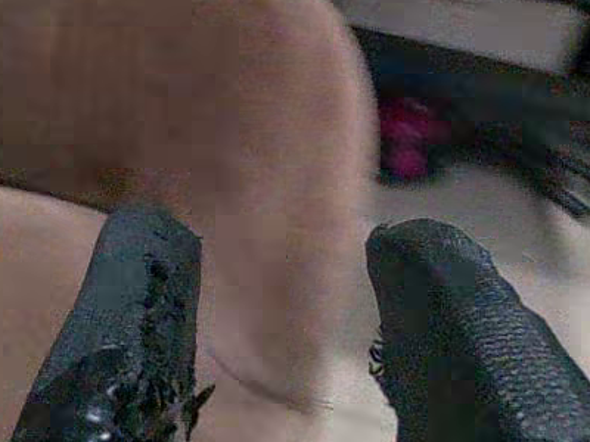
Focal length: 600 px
Q1. Pick the farther one: the point at 74,83 or the point at 490,361.
A1. The point at 74,83.

Q2. Distance from the point at 74,83 to the point at 490,361?
A2. Around 710 millimetres.

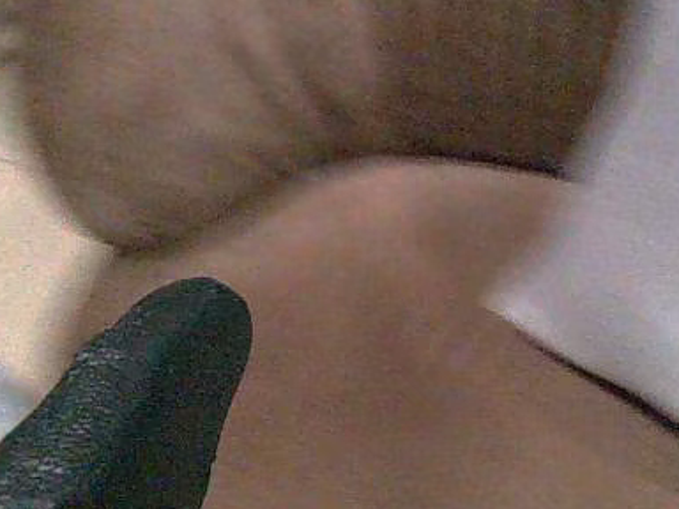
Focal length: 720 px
Q3. Pick the farther one: the point at 457,292 or the point at 407,59.
A3. The point at 407,59.

Q4. Distance from the point at 457,292 to the point at 91,294?
A4. Around 319 millimetres.

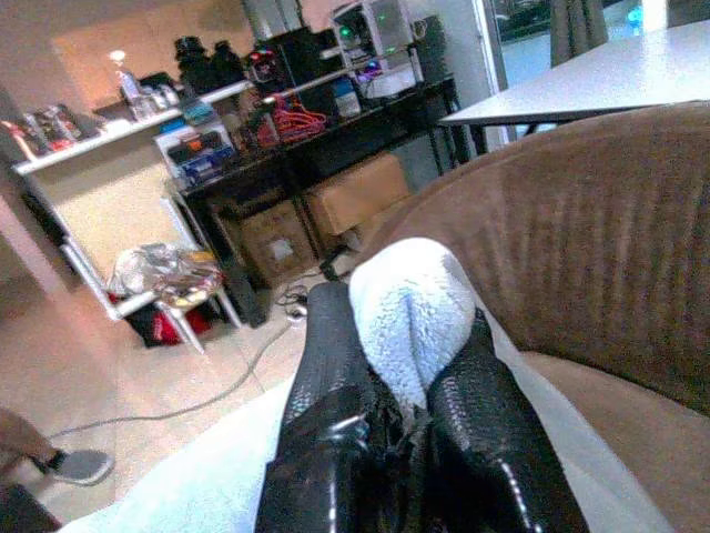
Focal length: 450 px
Q5. Pick the farther one: the point at 661,291 or the point at 396,400.
A5. The point at 661,291.

Q6. Distance from the point at 595,390 to the point at 533,122?
A6. Around 532 millimetres.

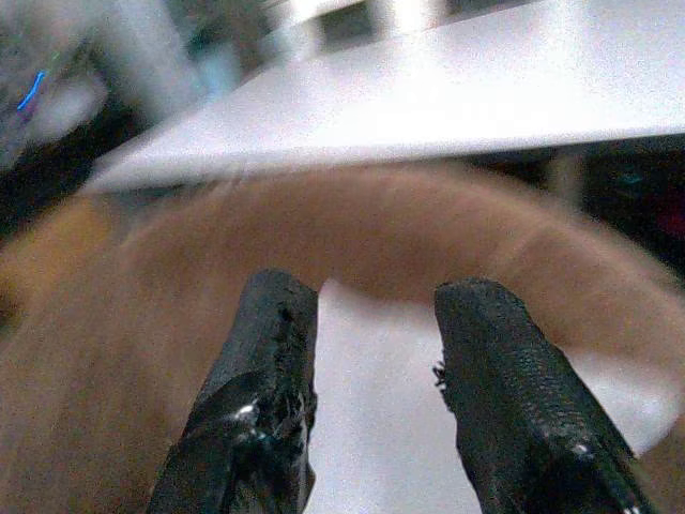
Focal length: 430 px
Q7. Pick the farther one: the point at 246,174 or the point at 301,202.
A7. The point at 246,174.

Q8. Distance from the point at 246,174 to the point at 374,231?
A8. Around 235 millimetres.

